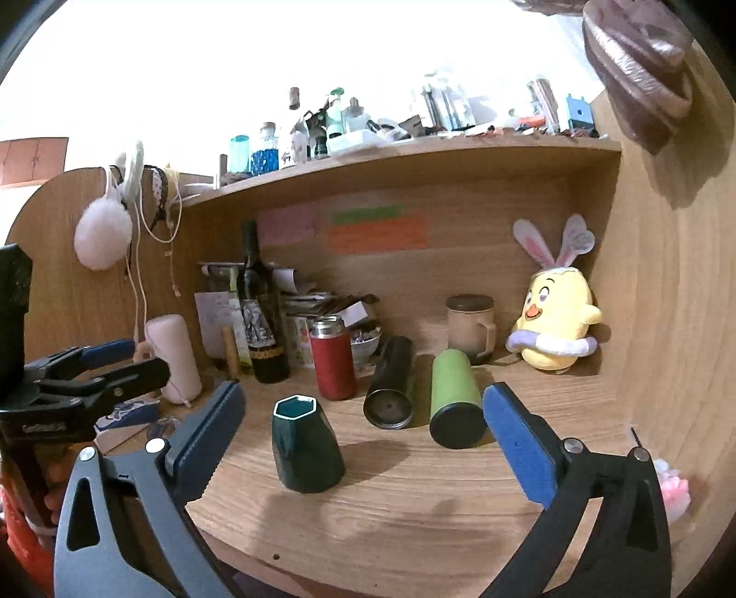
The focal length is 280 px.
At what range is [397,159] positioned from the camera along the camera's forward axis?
1.102 ft

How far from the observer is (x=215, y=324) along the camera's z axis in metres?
0.544

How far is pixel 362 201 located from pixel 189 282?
1.327 feet

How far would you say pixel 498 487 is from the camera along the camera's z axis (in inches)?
8.51

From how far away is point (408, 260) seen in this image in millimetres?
565

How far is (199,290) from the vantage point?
21.68 inches

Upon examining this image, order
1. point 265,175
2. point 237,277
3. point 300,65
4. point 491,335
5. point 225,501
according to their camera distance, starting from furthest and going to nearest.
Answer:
point 300,65
point 237,277
point 491,335
point 265,175
point 225,501

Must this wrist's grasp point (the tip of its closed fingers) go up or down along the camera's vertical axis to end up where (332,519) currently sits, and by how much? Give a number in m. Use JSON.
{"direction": "down", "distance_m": 0.161}

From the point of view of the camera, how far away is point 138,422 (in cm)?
31.8

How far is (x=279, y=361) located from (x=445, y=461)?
341mm

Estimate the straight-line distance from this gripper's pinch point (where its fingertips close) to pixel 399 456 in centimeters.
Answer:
21.6

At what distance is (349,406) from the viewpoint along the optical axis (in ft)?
1.342

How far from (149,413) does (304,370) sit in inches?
12.35

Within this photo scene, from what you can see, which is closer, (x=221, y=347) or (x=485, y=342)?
(x=485, y=342)

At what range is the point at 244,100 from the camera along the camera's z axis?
0.586 metres

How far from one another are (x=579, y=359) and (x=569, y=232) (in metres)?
0.236

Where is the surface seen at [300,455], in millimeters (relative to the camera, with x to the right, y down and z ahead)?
(-58, 141, 236)

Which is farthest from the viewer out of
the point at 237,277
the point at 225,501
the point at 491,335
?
the point at 237,277

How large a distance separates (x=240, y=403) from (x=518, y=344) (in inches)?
17.36

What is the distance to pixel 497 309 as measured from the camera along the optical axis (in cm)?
53.4

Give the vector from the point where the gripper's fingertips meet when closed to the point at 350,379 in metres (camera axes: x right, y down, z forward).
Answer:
(-0.019, 0.079, 0.304)

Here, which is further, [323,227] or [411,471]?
[323,227]

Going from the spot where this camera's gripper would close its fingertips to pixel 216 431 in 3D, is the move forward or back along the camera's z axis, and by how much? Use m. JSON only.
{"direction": "back", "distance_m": 0.047}

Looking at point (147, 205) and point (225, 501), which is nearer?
point (225, 501)

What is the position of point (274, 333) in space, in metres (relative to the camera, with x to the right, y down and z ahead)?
(-0.156, 0.049, 0.487)

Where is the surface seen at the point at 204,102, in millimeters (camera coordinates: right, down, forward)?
(-499, -642, 621)

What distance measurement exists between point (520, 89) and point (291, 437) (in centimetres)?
73.9
